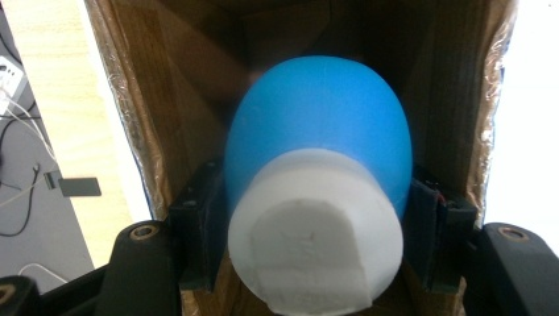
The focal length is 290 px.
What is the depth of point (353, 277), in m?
0.060
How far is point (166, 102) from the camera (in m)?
0.092
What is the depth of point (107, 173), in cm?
28.1
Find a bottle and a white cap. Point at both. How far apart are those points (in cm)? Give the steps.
Bottle: pixel (319, 148), depth ≈ 7.0 cm
White cap: pixel (315, 231), depth ≈ 5.8 cm
Offset in the image plane ≈ 1.8 cm
Depth offset = 7.0 - 5.8 = 1.2 cm
Total distance = √(offset in the image plane² + depth offset²) = √(1.8² + 1.2²) = 2.2 cm
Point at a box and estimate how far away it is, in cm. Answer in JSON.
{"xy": [189, 49], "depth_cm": 11.4}
